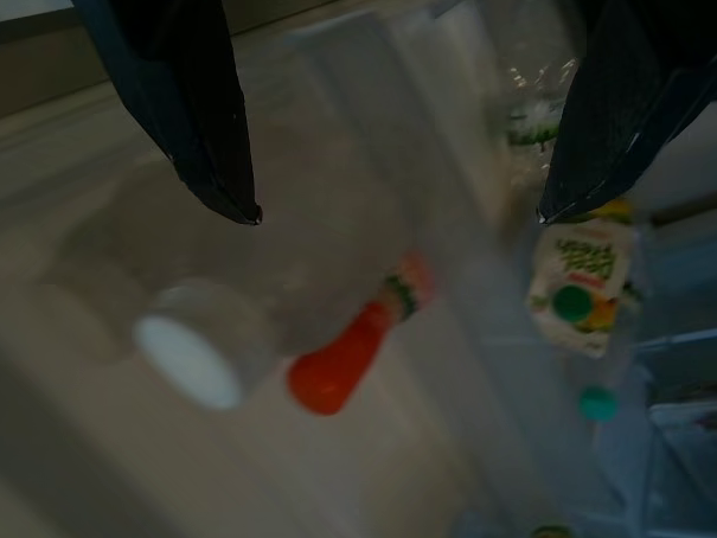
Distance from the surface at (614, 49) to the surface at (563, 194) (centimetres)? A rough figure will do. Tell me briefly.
They're about 3 cm apart.
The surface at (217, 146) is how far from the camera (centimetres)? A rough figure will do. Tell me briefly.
The surface at (217, 146) sits about 8 cm away.
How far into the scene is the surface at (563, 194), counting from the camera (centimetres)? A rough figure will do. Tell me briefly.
The camera is 10 cm from the surface at (563, 194).
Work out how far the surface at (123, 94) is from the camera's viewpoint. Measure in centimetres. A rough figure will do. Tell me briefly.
Looks like 7 cm.
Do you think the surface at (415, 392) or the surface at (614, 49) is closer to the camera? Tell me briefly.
The surface at (614, 49), I think.
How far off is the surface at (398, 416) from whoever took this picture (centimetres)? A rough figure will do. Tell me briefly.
Somewhere near 32 cm.
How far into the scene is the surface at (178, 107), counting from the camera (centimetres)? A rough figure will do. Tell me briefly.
Estimated at 7 cm.
